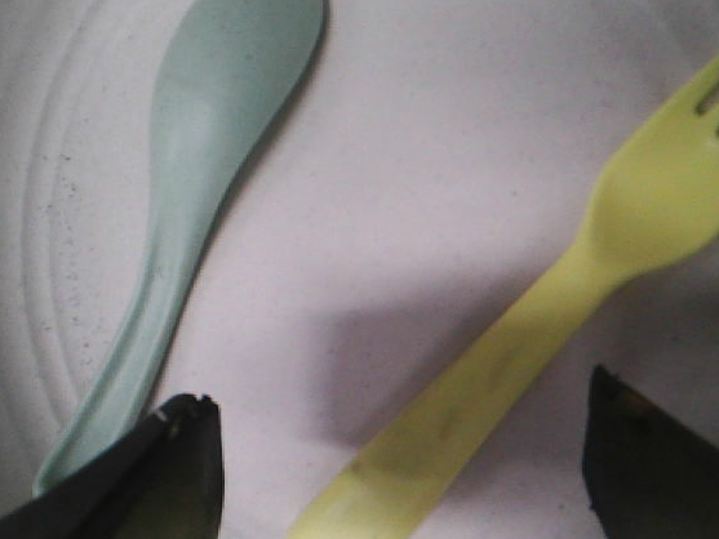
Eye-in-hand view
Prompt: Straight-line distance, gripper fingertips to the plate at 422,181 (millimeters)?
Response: 63 mm.

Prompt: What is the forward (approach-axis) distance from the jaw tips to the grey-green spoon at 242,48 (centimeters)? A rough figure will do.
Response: 6 cm.

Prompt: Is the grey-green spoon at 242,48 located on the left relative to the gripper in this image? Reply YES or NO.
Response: YES.

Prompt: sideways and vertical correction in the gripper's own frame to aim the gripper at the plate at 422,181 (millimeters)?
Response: Right by 6 mm, then up by 35 mm.

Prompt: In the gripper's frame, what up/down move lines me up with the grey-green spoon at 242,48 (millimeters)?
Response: Up by 65 mm.

